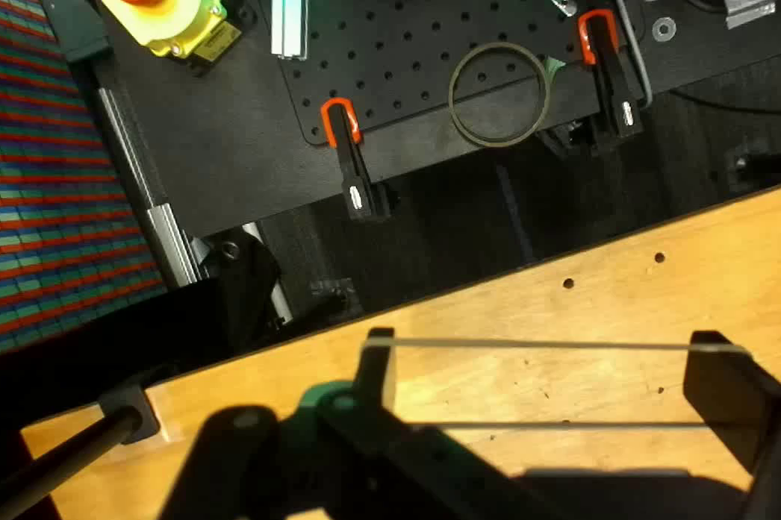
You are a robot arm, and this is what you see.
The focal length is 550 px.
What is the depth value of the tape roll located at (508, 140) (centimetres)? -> Approximately 49.7 centimetres
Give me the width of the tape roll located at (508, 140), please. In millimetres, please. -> Approximately 90 millimetres
